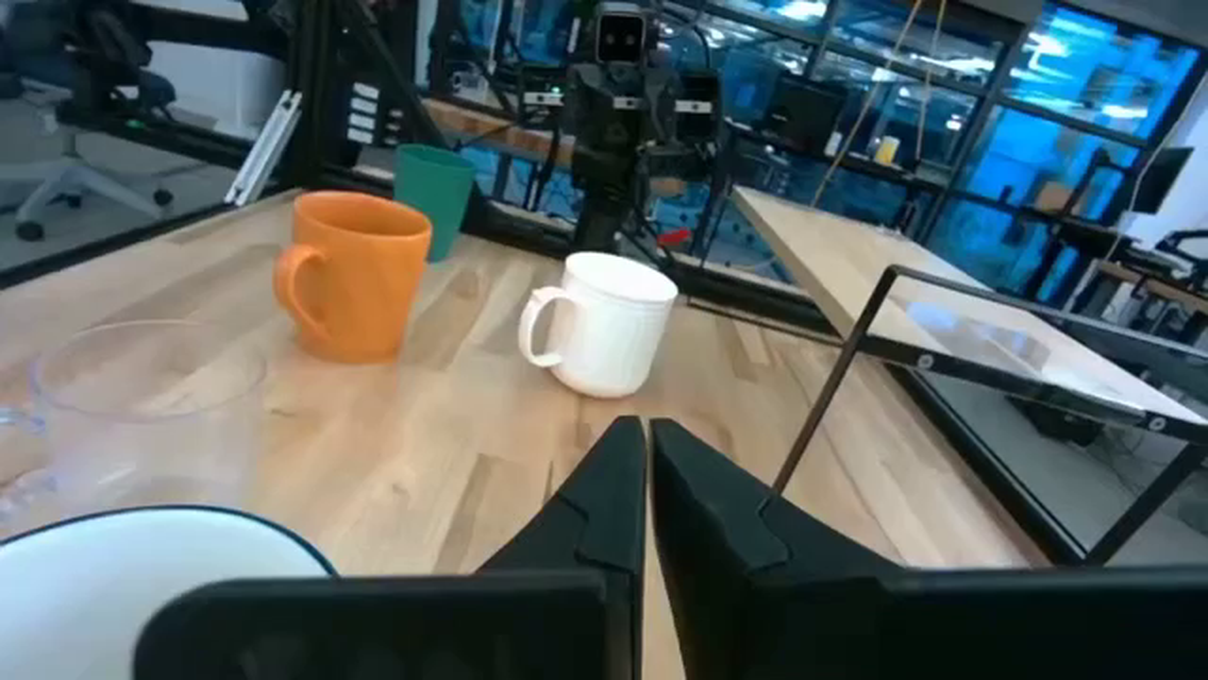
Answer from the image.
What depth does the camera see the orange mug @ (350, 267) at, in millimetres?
377 mm
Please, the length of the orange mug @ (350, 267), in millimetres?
120 mm
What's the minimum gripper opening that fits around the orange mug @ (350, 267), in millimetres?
84 mm
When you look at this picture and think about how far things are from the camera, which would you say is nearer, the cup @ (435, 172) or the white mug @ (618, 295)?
the white mug
